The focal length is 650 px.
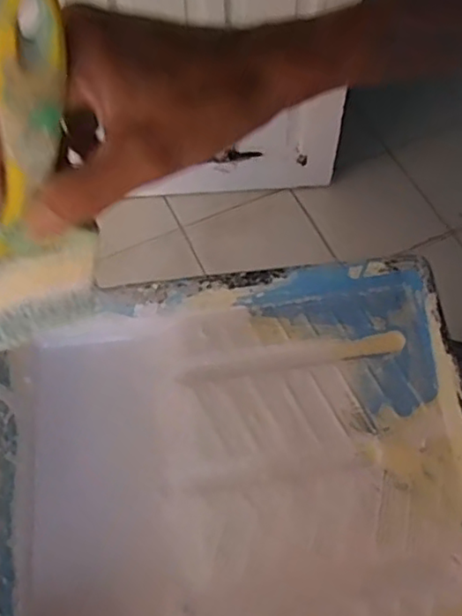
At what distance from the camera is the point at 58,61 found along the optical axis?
0.228 metres

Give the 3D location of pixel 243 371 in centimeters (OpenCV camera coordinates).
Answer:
(1.2, 5.1, 52.4)

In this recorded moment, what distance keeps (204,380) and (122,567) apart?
0.146m

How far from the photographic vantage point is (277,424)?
1.651 feet

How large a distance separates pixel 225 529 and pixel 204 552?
0.069 feet

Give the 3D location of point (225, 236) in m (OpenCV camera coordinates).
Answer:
(-0.010, -0.192, 1.739)

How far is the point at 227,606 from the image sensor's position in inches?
17.93

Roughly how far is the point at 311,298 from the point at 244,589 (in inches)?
8.97

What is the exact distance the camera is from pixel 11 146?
9.86 inches

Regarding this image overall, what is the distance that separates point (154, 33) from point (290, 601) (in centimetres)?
37.3

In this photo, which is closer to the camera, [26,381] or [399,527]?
[399,527]

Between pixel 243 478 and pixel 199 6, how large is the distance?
1114 millimetres

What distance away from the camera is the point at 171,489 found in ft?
1.638

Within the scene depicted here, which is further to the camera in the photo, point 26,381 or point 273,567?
point 26,381

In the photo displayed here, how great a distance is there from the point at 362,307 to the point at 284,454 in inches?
5.38

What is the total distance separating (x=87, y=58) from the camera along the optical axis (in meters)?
0.242

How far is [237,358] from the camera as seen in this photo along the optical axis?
0.532 m

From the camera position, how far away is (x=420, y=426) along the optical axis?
0.492m

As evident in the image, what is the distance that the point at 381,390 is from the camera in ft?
1.664

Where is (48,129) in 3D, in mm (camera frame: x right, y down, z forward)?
(-68, -68, 253)
